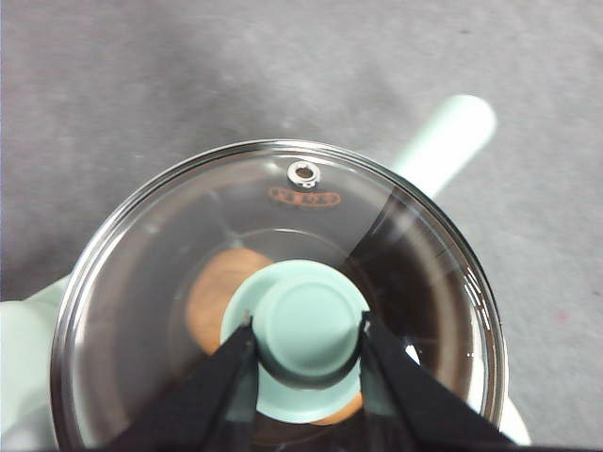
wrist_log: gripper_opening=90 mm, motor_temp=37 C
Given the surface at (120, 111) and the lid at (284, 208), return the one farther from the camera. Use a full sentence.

Of the surface at (120, 111) and the lid at (284, 208), the more distant from the viewpoint is the surface at (120, 111).

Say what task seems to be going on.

Moving a pan lid

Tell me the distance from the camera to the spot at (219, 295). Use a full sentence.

The z-distance from the camera to the spot at (219, 295) is 18.1 cm.

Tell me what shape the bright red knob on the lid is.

The knob is round, but it is pale mint green rather than bright red.

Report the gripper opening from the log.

90 mm

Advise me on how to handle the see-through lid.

Hold its knob firmly and keep it level

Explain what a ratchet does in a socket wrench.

It lets the handle swing back freely while turning the fastener in only one direction.

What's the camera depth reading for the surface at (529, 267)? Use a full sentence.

The z-distance from the camera to the surface at (529, 267) is 34.2 cm.

